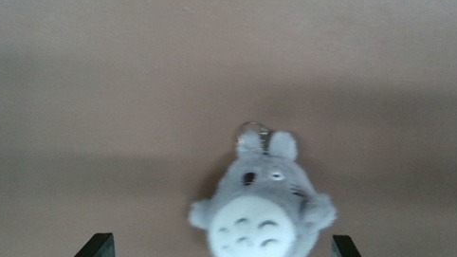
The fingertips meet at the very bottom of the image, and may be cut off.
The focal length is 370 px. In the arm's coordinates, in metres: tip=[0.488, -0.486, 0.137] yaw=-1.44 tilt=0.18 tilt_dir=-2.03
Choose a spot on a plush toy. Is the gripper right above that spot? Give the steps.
Plush toy: at (265, 216)
Where the gripper would land: (207, 163)
Gap right in the picture ≈ 0.034 m
Gap up in the picture ≈ -0.018 m
Picture right, in the arm's axes = (cos(yaw), sin(yaw)) = (cos(-1.44), sin(-1.44)) = (0.130, -0.991)
Picture up, in the arm's axes = (-sin(yaw), cos(yaw)) = (0.991, 0.130)
Move = gap right × picture right + gap up × picture up = 0.034 × (0.130, -0.991) + (-0.018) × (0.991, 0.130) = (-0.013, -0.036) m
Target = tip + move = (0.488, -0.486) + (-0.013, -0.036) = (0.475, -0.522) m
Length of the move = √((-0.013)² + (-0.036)²) = 0.038 m
Lined up (within 0.02 m)? 0.038 ≥ 0.02, so no
